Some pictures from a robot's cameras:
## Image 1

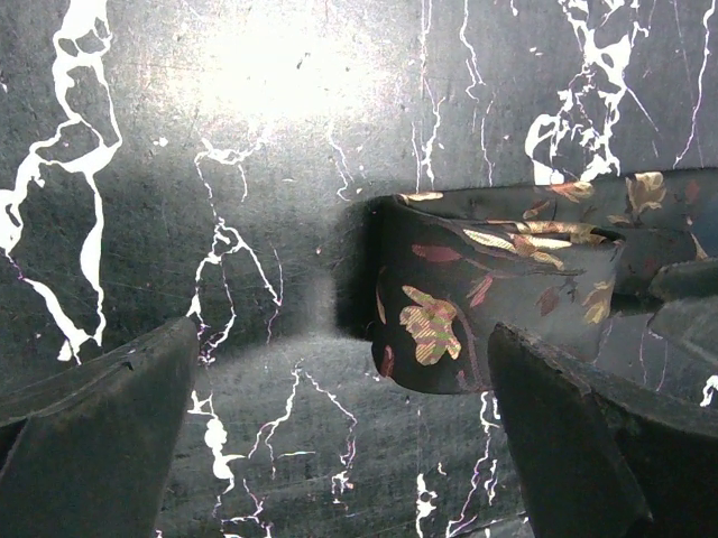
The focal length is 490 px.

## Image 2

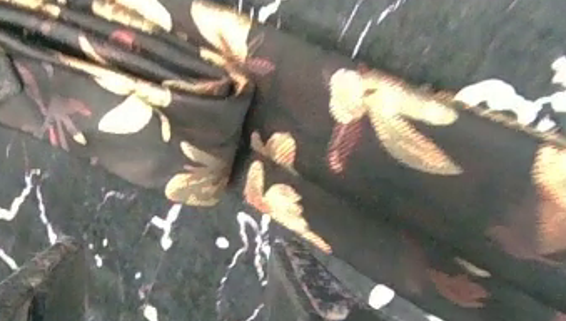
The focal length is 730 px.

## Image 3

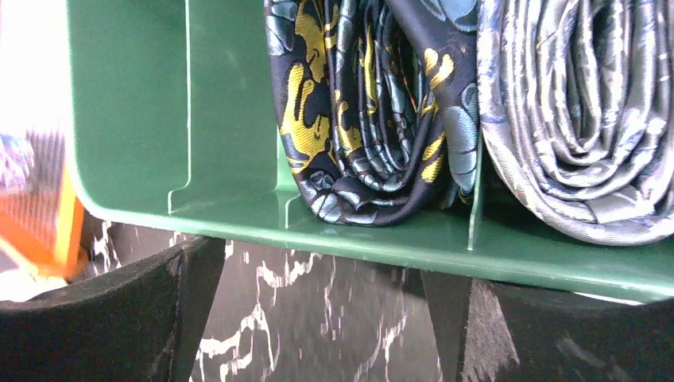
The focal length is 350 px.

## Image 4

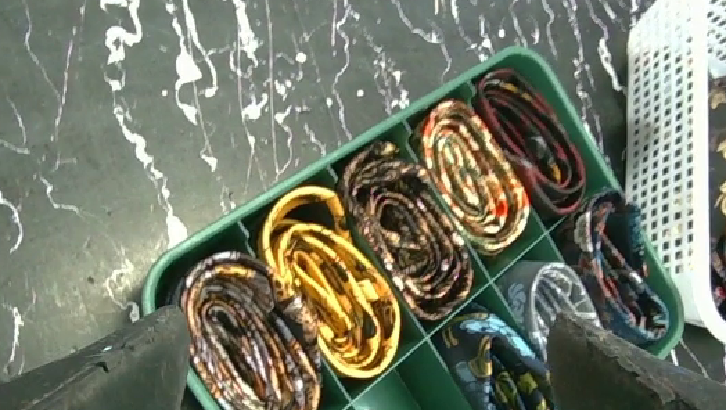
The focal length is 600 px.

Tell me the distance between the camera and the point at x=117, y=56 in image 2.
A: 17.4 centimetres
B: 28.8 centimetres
A

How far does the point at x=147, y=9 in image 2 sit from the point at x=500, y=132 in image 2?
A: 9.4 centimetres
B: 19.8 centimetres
A

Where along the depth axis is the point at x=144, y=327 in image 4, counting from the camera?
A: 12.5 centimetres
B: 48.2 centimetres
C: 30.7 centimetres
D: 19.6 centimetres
A

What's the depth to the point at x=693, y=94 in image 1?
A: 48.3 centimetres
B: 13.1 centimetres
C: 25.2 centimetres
C

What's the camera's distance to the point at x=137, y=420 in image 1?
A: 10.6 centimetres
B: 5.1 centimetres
A

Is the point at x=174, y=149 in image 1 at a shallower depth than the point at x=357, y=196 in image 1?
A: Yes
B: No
A

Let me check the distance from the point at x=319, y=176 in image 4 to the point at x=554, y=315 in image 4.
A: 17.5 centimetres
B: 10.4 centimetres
A

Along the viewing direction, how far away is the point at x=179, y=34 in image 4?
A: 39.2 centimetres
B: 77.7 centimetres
A

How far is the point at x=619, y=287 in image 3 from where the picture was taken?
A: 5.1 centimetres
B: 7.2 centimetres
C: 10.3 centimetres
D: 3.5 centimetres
B

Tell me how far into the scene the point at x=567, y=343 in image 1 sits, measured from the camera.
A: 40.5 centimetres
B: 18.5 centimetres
B

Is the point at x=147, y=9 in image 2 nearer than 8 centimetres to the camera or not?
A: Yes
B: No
B

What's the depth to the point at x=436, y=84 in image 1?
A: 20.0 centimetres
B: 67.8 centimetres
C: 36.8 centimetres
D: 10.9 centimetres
A

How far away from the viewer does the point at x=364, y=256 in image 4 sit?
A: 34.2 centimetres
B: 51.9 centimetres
A

